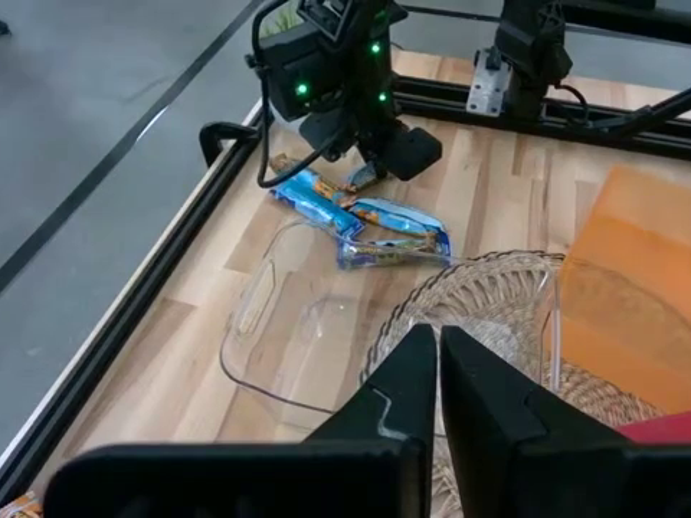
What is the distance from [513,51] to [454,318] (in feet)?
1.200

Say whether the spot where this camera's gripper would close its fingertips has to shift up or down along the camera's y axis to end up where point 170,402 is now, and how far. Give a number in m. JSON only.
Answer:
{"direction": "down", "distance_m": 0.115}

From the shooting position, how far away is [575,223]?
1.821 feet

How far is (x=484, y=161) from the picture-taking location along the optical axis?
63.3 centimetres

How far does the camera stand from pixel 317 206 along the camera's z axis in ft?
1.886

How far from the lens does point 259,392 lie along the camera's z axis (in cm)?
45.4

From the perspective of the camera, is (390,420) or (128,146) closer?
(390,420)

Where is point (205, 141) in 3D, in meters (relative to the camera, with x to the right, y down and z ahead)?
(-0.194, -0.164, 0.675)

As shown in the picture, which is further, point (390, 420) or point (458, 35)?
point (458, 35)

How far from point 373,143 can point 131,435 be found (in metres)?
0.377

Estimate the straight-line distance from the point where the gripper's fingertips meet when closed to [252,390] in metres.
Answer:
0.380

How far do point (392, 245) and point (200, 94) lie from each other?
1.994m

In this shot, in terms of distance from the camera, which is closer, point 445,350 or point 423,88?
point 445,350

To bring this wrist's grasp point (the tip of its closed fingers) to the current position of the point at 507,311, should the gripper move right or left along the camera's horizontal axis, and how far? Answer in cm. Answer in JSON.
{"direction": "right", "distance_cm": 15.2}

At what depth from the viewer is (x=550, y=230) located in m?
0.551

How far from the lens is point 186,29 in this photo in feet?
8.610

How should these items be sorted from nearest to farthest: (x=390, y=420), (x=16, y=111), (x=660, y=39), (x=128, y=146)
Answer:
1. (x=390, y=420)
2. (x=660, y=39)
3. (x=128, y=146)
4. (x=16, y=111)

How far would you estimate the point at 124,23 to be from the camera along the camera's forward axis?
269.2cm

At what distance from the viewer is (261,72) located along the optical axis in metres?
0.427

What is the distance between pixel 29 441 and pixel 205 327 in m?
0.171

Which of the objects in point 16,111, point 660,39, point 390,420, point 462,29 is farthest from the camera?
point 462,29

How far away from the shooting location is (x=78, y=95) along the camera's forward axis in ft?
7.484

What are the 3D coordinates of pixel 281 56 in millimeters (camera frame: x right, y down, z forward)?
(-55, -179, 421)

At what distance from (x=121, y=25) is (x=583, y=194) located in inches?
112.50

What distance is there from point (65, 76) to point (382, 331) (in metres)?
2.529

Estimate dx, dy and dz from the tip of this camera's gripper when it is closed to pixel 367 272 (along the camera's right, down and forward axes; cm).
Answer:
(0.5, -0.4, 42.4)

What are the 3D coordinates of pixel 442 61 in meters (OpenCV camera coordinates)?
(0.168, -0.340, 0.790)
